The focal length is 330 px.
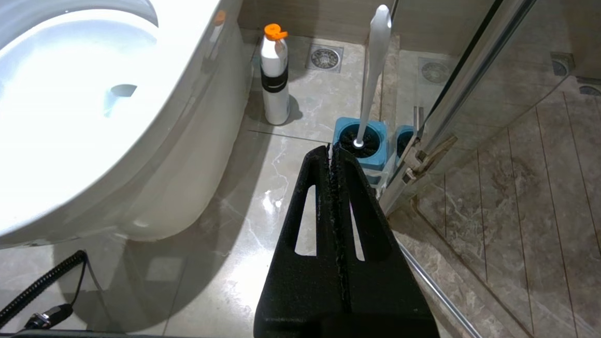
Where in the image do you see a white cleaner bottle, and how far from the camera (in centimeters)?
(274, 79), 68.7 centimeters

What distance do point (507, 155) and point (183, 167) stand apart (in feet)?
2.37

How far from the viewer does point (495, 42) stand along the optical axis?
281 mm

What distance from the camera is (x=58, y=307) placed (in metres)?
0.54

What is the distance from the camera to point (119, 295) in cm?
67.3

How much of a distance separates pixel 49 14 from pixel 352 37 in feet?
2.35

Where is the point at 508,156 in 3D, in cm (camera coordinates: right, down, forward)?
(48.5, -2.9, 78.3)

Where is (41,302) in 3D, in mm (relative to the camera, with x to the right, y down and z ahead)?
(-536, 276, 661)

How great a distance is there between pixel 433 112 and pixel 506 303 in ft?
1.52

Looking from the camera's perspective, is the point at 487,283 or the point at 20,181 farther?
the point at 487,283

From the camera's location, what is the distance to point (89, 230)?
0.41m

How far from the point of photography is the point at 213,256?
2.324 feet

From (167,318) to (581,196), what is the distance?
0.93 meters

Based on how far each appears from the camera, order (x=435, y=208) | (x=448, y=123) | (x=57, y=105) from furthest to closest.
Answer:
(x=435, y=208), (x=57, y=105), (x=448, y=123)

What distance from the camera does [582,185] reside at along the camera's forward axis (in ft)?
2.45

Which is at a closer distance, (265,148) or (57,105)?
(57,105)

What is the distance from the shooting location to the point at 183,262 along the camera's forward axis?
0.71 m

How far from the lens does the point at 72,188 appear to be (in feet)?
1.08
